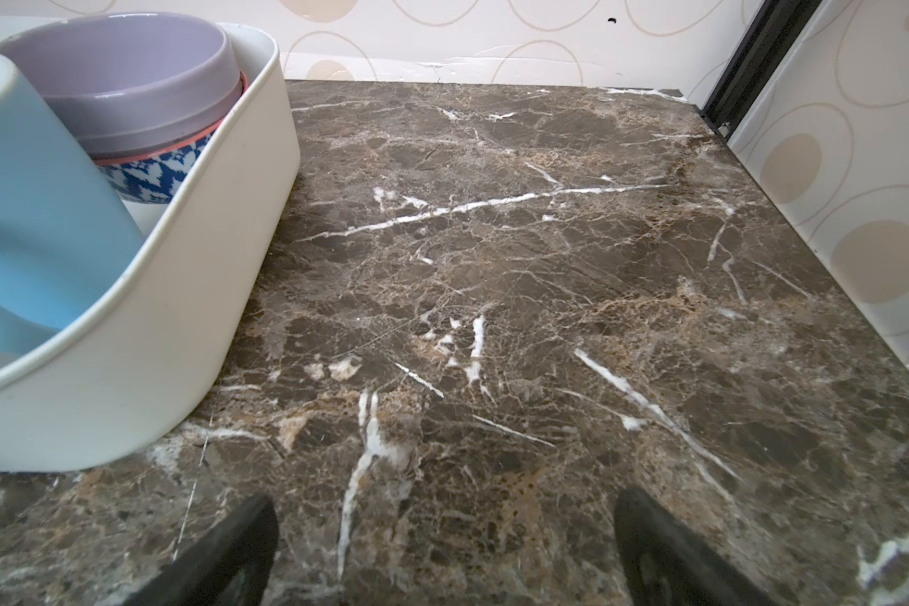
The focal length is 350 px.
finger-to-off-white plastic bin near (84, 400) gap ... 11.8 cm
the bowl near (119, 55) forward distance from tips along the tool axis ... 20.5 cm
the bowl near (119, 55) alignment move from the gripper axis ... Left 20.4 cm, up 12.2 cm
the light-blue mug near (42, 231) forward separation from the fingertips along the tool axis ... 6.7 cm
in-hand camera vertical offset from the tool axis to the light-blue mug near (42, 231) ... Up 5.4 cm
